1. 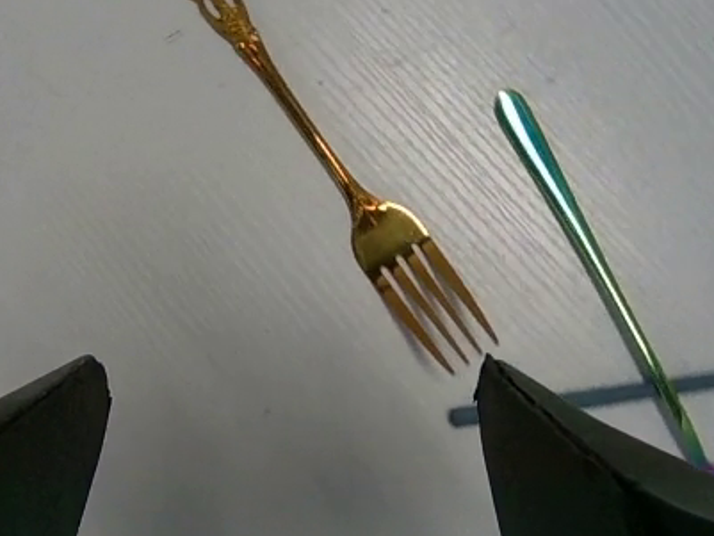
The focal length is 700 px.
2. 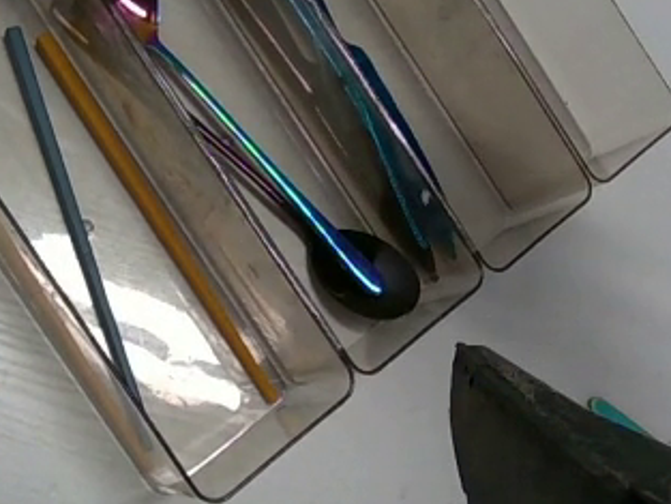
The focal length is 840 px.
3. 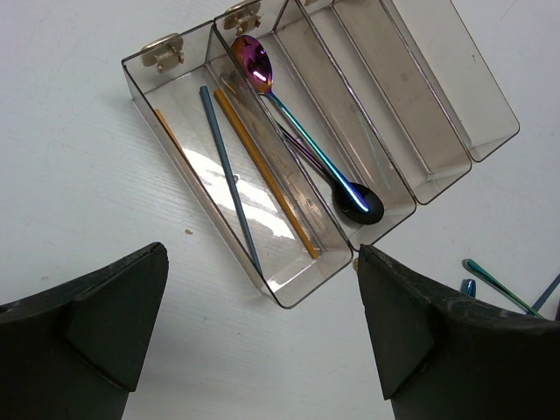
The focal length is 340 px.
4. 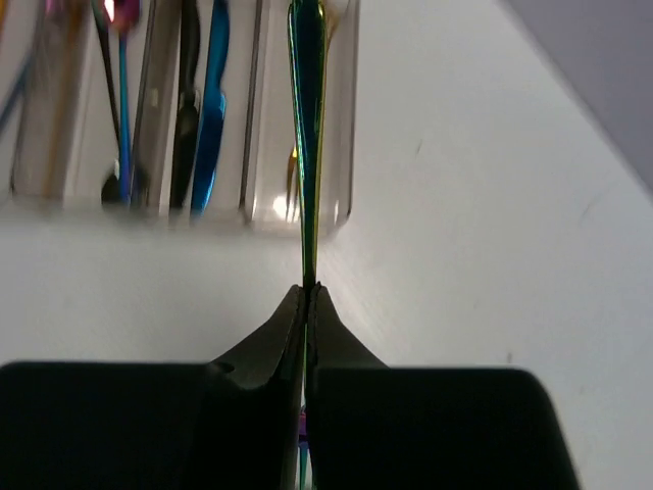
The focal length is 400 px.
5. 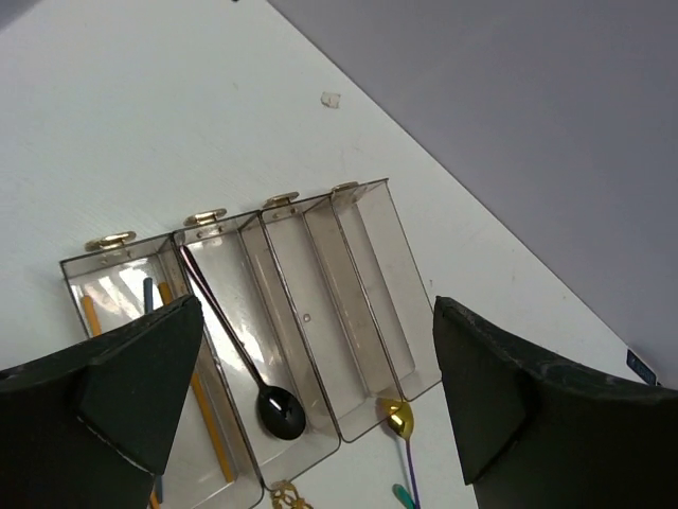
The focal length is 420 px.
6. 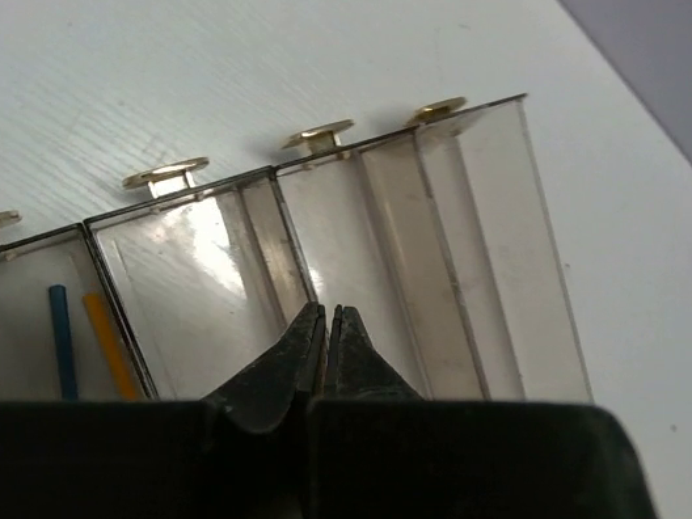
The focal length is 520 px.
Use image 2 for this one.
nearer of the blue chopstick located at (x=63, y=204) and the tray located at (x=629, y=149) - The blue chopstick.
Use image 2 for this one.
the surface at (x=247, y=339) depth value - 14.7 inches.
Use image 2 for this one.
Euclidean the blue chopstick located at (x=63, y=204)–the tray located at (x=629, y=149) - 11.3 inches.
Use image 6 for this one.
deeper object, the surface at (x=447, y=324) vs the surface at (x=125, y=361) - The surface at (x=447, y=324).
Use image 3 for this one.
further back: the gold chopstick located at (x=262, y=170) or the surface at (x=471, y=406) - The gold chopstick located at (x=262, y=170).
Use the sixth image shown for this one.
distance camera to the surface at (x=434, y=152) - 13.5 inches.
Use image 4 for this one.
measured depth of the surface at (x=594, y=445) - 13.9 inches.
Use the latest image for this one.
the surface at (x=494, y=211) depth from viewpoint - 13.5 inches.
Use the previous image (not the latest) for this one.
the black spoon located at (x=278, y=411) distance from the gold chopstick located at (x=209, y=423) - 2.5 inches.
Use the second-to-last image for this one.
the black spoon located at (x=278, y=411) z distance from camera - 15.4 inches.
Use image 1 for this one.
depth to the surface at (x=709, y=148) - 10.0 inches.
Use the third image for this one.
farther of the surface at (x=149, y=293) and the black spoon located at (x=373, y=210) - The black spoon located at (x=373, y=210).
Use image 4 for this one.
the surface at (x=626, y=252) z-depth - 15.1 inches.
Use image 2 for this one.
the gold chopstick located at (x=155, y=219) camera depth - 14.3 inches.
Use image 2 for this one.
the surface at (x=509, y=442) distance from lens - 4.6 inches.
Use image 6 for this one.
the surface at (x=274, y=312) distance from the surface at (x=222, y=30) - 6.2 inches.
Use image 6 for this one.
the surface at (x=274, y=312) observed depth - 11.6 inches.
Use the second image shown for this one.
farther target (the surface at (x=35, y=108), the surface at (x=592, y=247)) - The surface at (x=592, y=247).
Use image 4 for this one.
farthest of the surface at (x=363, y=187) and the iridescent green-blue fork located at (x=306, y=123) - The surface at (x=363, y=187).
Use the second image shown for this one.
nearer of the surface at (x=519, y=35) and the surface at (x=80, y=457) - The surface at (x=80, y=457).
